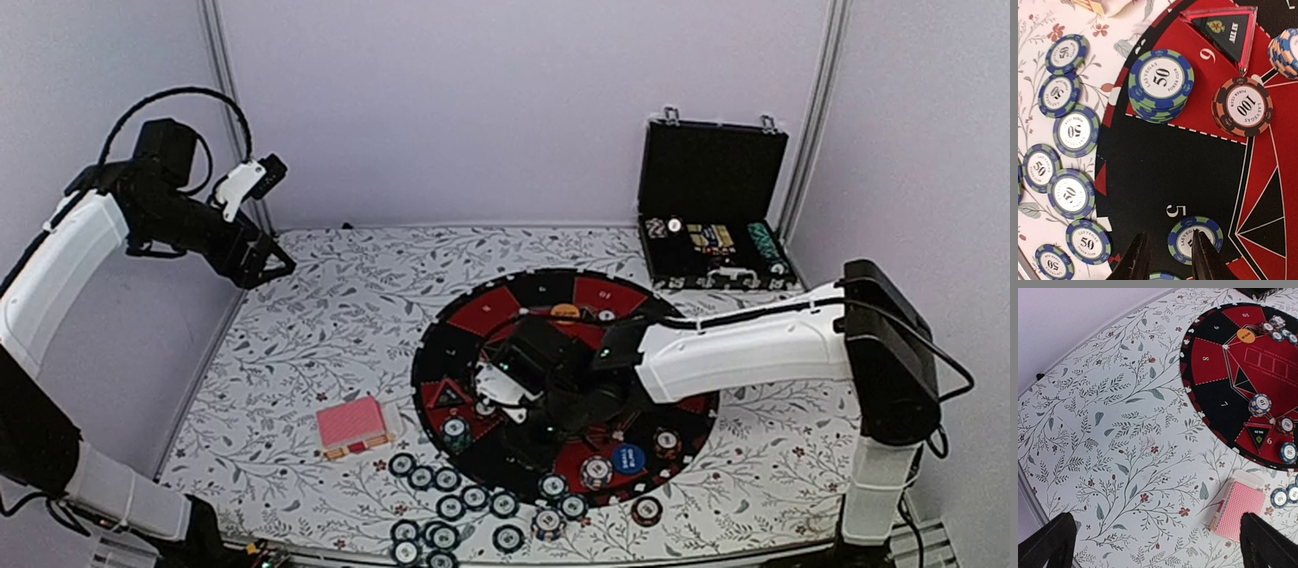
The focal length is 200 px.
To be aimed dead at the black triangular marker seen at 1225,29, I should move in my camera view up.
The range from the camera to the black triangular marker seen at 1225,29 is 136 mm.
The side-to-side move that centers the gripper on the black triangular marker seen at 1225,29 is 44 mm right.
